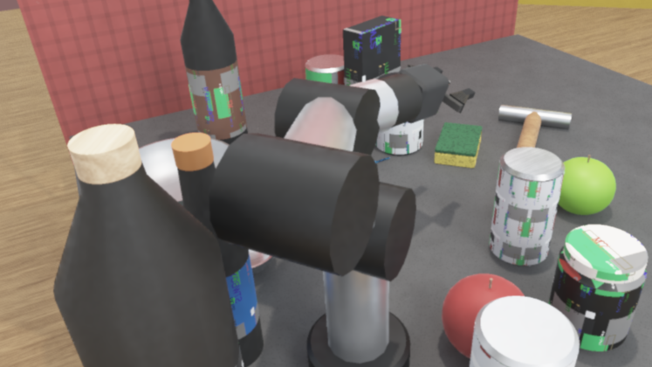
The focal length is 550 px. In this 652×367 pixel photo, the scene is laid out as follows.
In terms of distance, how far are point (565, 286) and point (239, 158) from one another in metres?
0.344

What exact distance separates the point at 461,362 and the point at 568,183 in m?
0.280

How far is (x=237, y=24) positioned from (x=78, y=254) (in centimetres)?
81.9

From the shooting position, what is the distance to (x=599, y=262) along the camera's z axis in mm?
479

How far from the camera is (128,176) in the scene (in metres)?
0.265

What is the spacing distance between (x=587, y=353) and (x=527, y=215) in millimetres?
145

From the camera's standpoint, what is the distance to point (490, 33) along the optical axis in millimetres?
1288

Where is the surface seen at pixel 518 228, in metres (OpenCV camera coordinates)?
(0.208, 0.048, 0.597)

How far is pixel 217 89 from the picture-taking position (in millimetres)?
796

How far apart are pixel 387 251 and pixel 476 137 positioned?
19.08 inches

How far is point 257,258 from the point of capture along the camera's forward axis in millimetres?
659

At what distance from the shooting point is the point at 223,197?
31.7 centimetres

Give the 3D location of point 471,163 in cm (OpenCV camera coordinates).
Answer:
(21.1, -2.9, 80.1)

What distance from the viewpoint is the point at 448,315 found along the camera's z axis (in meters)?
0.506

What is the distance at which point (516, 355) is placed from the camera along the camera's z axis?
0.391 metres

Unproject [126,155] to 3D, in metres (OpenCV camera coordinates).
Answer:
(-0.093, -0.013, 0.261)

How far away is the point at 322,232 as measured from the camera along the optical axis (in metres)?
0.294

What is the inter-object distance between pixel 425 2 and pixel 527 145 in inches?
19.72
